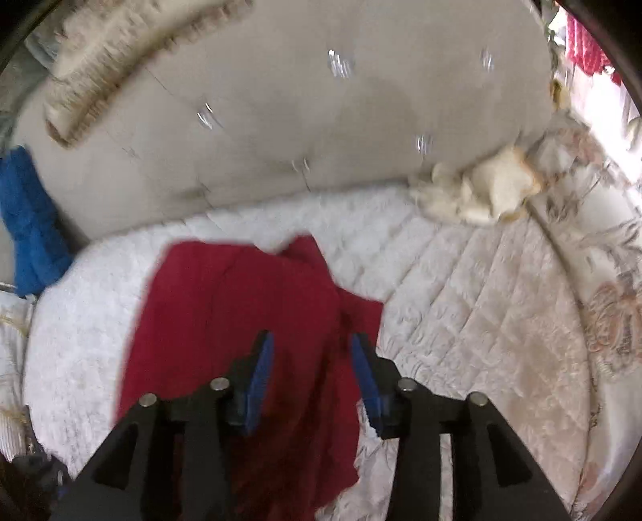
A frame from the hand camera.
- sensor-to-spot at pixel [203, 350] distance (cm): 17.4
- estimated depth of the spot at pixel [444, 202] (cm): 24.1
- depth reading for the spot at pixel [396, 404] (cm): 7.0
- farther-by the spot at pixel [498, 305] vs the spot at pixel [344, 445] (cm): 3.9
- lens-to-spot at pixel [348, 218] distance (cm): 26.6
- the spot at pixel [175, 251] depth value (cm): 22.5
